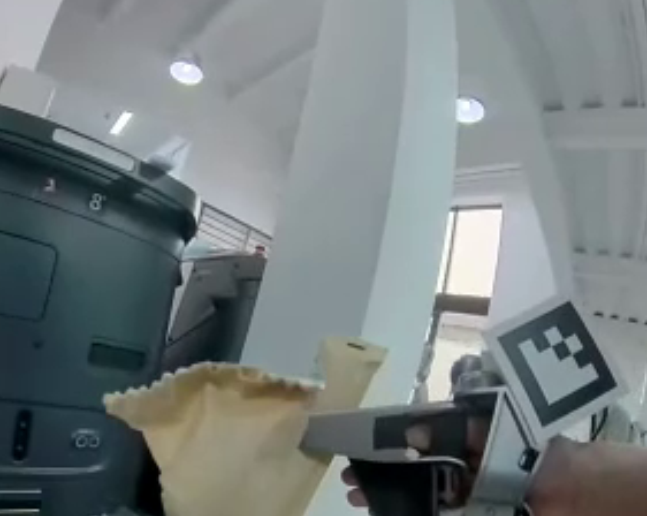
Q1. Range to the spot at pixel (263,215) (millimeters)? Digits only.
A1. 6559

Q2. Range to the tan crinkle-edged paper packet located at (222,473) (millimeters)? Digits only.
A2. 64

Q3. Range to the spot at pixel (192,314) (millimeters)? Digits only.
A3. 935

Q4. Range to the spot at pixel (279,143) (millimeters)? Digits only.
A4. 6722

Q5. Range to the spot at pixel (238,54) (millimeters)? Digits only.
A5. 5087

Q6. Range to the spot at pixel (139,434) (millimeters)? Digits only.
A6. 541

